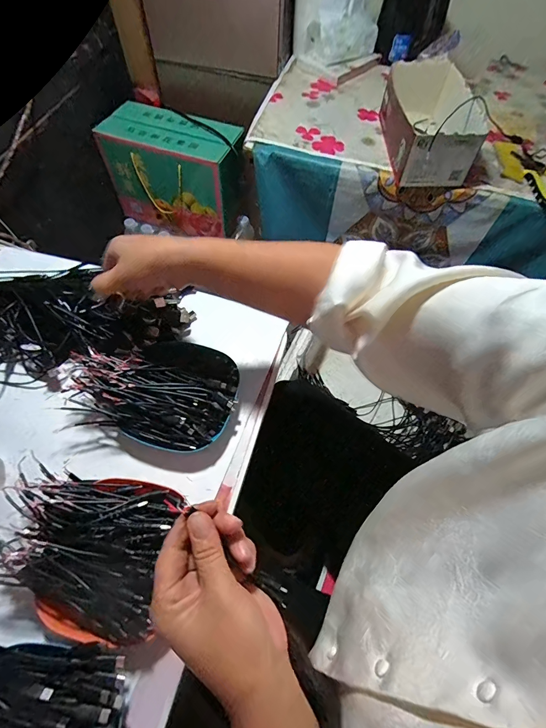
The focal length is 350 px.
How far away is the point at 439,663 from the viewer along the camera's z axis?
0.213 m

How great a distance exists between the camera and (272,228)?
0.843 meters

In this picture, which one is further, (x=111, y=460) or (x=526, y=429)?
(x=111, y=460)

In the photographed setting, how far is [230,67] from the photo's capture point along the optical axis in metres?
0.782

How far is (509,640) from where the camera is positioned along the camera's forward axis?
0.634ft

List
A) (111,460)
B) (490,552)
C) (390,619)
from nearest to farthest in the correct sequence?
(490,552) → (390,619) → (111,460)

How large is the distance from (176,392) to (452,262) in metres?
0.700

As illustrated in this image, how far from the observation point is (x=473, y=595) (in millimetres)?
223

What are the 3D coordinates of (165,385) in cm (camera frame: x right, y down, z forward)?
(-12.7, 2.5, 41.1)

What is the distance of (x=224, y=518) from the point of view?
0.858 feet

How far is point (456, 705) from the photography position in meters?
0.191

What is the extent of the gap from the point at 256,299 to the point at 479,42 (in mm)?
921

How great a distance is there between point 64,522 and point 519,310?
0.420 metres

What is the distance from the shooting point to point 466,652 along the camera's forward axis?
0.680 ft

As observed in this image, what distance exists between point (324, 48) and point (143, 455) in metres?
0.939

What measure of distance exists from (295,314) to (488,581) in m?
0.269

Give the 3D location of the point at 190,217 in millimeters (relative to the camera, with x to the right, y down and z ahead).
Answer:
(-219, -391, 924)

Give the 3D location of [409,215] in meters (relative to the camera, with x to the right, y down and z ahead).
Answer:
(0.283, -0.309, 0.719)

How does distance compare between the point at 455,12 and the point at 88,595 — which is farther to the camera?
the point at 455,12

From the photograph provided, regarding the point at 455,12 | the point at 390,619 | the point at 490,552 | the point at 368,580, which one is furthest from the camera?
the point at 455,12

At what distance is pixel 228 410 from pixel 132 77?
973 millimetres

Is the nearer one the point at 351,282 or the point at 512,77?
the point at 351,282

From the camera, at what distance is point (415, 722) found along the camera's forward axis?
0.202m
